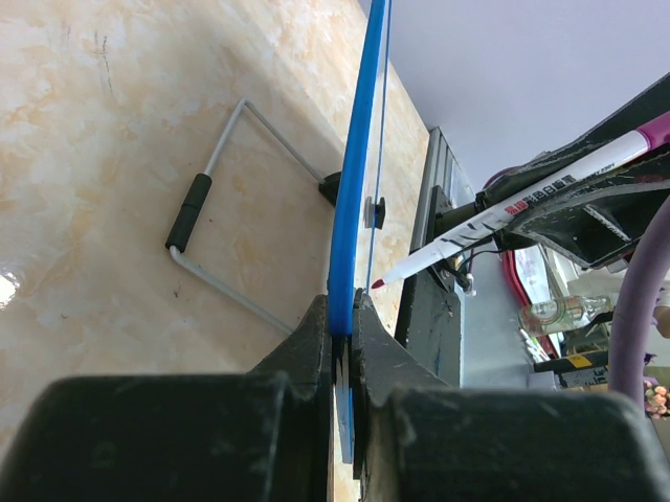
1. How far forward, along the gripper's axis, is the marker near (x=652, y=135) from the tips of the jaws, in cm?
About 6.1 centimeters.
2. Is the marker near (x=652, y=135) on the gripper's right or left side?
Right.
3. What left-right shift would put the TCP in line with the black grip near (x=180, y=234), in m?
0.088 meters left.
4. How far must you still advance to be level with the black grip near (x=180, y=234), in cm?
About 6.7 centimeters.
